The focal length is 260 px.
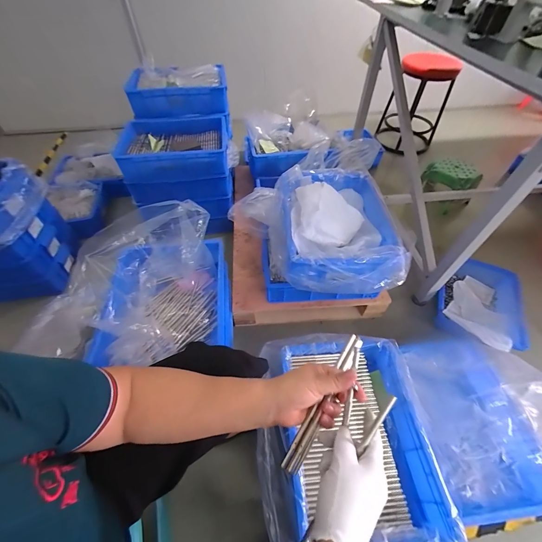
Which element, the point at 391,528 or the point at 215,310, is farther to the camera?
the point at 215,310

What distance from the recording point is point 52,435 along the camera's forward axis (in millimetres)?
218

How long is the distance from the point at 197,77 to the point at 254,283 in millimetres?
995

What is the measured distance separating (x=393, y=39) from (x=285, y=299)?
1.149 meters

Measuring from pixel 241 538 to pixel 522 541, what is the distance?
84.5cm

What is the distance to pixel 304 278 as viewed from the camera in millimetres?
720

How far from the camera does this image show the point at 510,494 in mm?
651

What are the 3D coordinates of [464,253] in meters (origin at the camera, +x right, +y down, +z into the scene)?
(0.586, -0.054, 0.795)

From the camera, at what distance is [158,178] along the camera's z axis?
1.021m

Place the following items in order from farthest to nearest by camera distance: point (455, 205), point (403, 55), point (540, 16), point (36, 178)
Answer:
1. point (403, 55)
2. point (455, 205)
3. point (36, 178)
4. point (540, 16)

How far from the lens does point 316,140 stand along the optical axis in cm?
110.8

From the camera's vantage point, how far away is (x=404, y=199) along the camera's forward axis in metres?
1.156

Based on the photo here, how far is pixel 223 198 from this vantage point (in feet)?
3.679

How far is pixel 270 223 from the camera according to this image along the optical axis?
912 millimetres

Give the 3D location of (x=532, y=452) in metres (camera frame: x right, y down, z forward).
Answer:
(0.634, 0.440, 0.636)

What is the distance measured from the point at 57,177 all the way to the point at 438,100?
2.311 m

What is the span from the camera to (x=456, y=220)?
1425mm

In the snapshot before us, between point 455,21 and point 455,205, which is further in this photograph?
point 455,205

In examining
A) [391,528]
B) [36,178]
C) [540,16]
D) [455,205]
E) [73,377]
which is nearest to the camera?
[73,377]

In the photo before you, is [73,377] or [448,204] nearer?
[73,377]

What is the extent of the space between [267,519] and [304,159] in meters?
1.143

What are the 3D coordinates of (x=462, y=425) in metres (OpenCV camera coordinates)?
(0.507, 0.409, 0.695)

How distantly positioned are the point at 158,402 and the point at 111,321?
37.0cm
